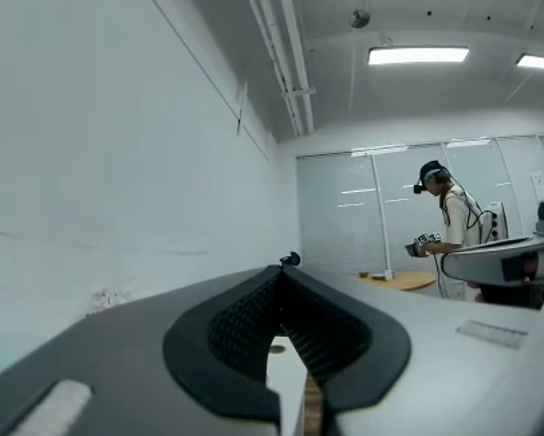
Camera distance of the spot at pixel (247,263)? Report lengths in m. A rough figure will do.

1.63m

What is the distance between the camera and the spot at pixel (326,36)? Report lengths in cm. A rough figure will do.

168cm

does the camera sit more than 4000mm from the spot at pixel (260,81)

No

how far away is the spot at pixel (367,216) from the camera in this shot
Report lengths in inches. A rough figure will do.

93in

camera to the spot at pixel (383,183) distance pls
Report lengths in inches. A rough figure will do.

92in

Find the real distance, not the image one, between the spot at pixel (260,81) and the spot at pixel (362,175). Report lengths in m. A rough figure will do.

1.76m

